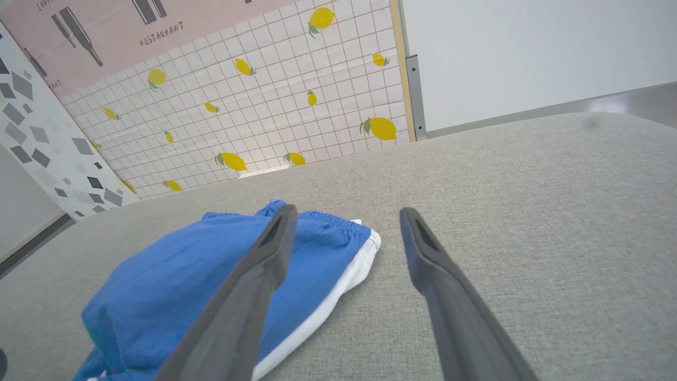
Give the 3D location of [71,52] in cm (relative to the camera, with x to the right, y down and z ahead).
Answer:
(-91.7, -46.7, 84.7)

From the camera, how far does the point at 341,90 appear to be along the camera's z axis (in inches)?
32.79

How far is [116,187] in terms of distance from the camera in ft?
3.857

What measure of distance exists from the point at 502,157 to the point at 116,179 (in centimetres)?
146.4

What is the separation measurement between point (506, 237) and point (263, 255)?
0.199 m

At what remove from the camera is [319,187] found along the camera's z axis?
1.142ft

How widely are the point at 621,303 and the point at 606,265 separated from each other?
0.028m

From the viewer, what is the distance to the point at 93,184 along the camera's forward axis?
118.5cm

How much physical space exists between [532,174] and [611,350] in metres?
0.169

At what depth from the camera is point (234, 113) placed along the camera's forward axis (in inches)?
35.98

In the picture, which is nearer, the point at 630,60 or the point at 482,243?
the point at 482,243

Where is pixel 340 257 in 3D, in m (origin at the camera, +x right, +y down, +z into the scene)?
(0.001, 0.052, 0.195)

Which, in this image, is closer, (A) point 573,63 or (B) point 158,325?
(B) point 158,325

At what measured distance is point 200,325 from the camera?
0.061 meters

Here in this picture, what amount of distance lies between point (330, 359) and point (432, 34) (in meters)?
0.999

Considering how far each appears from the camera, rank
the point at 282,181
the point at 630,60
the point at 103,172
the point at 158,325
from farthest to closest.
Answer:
the point at 103,172 → the point at 630,60 → the point at 282,181 → the point at 158,325

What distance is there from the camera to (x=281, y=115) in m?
0.901

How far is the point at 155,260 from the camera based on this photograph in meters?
0.178

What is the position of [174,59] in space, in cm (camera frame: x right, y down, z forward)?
(-53.2, -41.7, 83.0)

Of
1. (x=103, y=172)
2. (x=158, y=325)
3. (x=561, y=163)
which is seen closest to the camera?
(x=158, y=325)

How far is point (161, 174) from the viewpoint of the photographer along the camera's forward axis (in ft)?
3.626

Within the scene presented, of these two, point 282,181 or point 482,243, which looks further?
point 282,181

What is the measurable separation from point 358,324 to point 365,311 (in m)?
0.010
